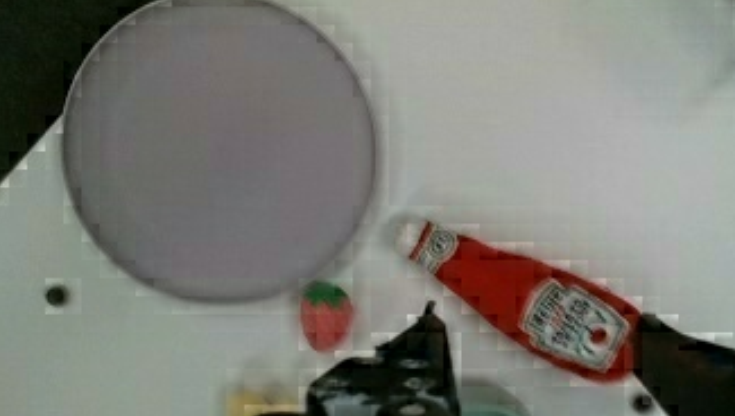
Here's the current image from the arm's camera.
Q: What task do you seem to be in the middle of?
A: Possibly picking up or sorting items on a table
Q: What is the true 3D distance from the point at (478,57) to the ketchup at (525,297) in cm?
A: 20.4
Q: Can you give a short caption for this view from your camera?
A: Toy food and a round plate on a white table
Q: I'm wondering how far the point at (428,107) is from the point at (424,118). [cm]
A: 1.0
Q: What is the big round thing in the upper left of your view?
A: A greyish-purple plate or disc
Q: What's the depth of the ketchup at (525,297) in this frame in cm?
A: 51.6
Q: Give me the range from the camera to the point at (428,107). [cm]
A: 57.8
